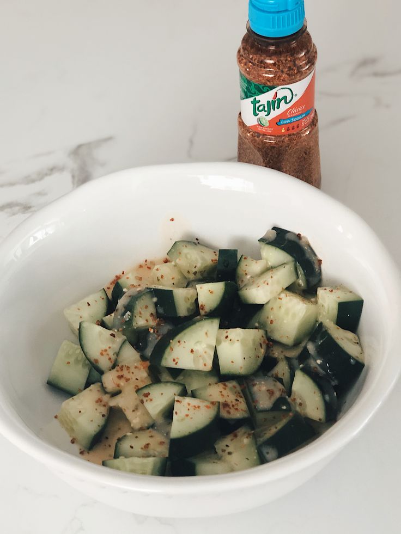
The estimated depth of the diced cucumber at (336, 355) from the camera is 625 mm.
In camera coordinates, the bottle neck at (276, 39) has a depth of 676 mm.
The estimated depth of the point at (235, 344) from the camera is 640 mm.
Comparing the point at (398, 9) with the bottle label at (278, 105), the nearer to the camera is the bottle label at (278, 105).
